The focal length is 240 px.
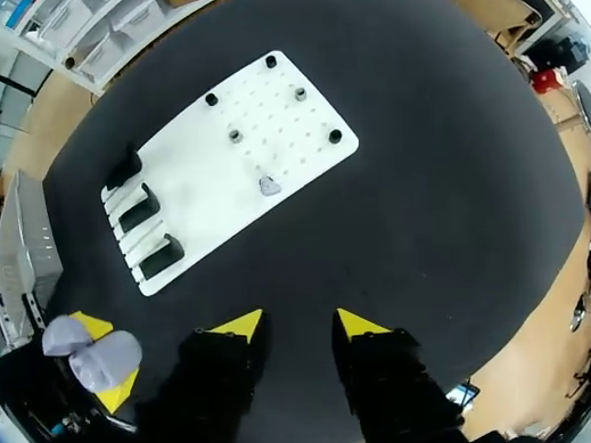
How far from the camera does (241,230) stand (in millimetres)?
237

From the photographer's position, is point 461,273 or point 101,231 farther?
point 101,231

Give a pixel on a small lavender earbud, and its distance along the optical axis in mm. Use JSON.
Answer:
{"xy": [270, 187], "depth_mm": 199}

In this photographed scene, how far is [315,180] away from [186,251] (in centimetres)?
15.4

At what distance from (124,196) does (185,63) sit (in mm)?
194

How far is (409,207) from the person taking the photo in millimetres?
225

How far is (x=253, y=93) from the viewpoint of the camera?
0.24 metres

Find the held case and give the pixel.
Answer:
[95, 355]

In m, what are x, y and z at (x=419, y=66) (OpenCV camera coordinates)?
(0.153, -0.198, 0.228)

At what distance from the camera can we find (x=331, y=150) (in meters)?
0.23

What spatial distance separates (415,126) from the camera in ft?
0.74

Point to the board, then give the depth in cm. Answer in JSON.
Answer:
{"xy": [203, 194], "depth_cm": 23.7}

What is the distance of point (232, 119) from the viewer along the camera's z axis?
23.7 centimetres

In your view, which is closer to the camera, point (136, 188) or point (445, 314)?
point (445, 314)

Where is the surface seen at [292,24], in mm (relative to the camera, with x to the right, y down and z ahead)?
(-9, -263, 242)

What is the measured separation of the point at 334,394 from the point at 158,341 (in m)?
0.23

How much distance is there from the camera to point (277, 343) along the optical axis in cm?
23.2

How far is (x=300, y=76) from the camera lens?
232mm

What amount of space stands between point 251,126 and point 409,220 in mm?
188
